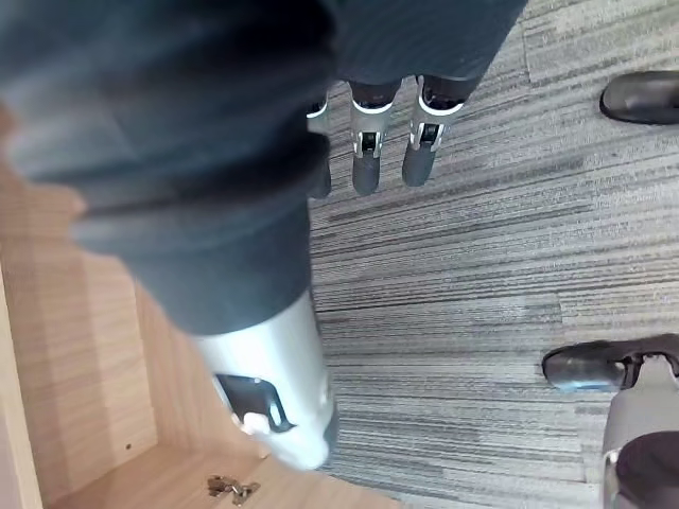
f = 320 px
camera range to the spot at (605, 298) (m) = 0.47
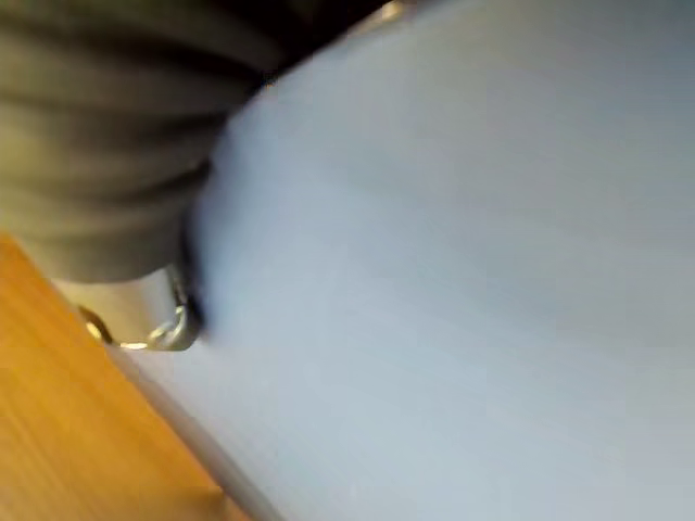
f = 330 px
camera range to the spot at (345, 448) (m) = 0.16
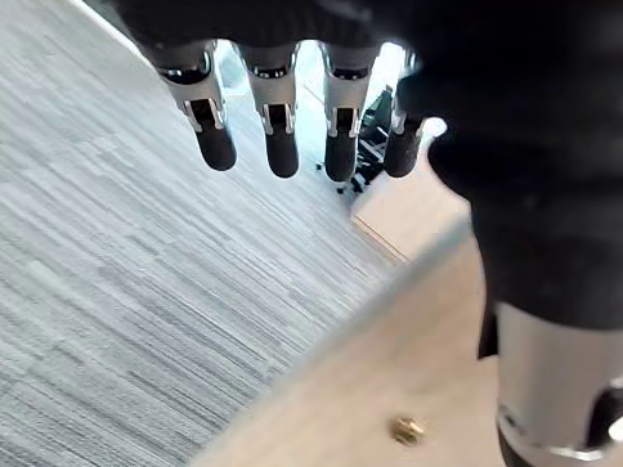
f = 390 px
camera range to the spot at (337, 130) (m) = 0.17
